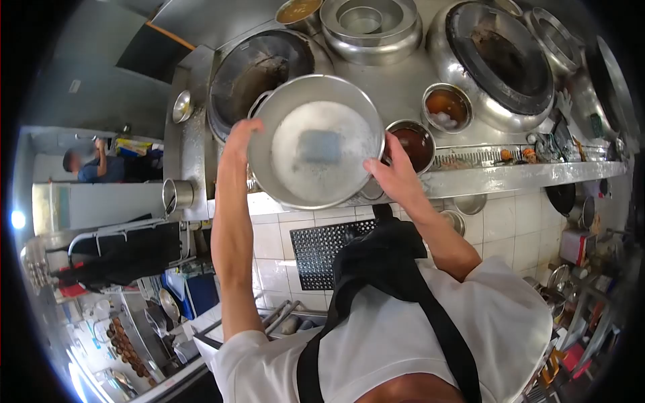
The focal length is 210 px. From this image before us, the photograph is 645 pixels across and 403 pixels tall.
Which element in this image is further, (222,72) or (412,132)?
(222,72)

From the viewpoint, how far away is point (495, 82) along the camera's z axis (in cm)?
39.9

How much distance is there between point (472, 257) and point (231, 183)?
468 millimetres

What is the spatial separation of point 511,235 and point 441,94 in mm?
1260

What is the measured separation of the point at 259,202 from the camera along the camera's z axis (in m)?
0.729

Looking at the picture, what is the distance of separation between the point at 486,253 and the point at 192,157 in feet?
6.457

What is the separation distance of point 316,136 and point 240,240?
0.280 m

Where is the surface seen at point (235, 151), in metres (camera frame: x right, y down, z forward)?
(-0.178, -0.089, 0.350)

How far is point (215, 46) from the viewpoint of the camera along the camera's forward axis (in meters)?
0.773

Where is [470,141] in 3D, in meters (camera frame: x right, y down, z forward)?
(0.470, -0.195, 0.571)

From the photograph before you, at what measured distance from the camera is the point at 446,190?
540 millimetres

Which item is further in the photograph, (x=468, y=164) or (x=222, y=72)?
(x=222, y=72)

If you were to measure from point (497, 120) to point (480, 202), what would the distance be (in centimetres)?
70.4

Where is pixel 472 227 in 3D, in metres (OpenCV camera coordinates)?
(0.990, 0.197, 1.212)

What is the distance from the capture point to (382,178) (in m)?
0.323

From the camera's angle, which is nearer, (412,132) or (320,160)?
(320,160)

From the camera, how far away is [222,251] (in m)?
0.326

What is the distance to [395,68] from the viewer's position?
629 mm

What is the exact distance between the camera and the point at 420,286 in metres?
0.259

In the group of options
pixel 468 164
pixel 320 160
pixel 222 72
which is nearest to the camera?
pixel 320 160

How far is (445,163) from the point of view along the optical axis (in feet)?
1.940

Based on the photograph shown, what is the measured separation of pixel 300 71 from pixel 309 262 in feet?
4.361

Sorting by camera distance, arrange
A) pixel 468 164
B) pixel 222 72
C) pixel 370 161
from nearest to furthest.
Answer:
pixel 370 161, pixel 468 164, pixel 222 72
